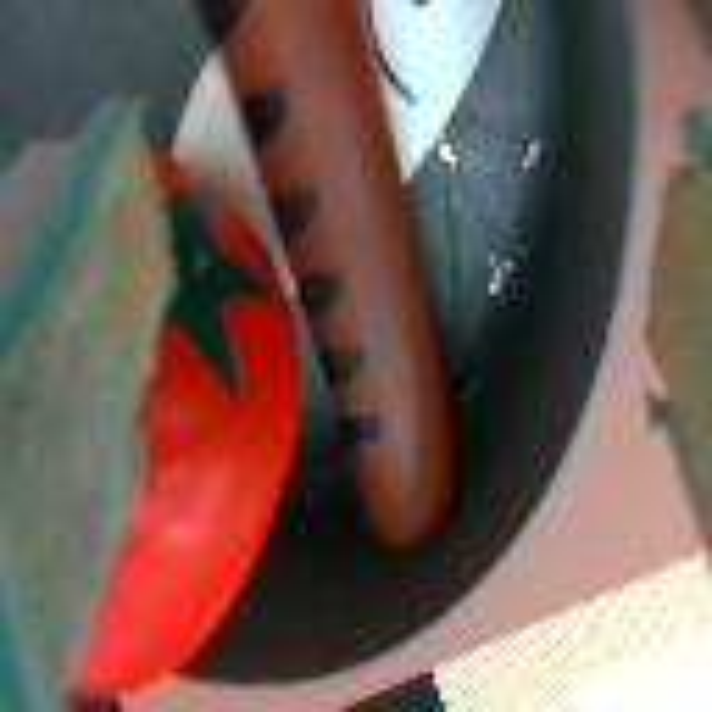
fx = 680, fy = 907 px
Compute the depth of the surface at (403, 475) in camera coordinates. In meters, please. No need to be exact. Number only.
0.12
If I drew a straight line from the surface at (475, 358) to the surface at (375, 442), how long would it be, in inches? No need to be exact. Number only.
1
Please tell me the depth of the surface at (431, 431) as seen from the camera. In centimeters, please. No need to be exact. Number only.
12
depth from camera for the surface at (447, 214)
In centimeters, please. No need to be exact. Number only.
13
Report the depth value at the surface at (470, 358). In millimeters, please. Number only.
130
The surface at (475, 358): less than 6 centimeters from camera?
No
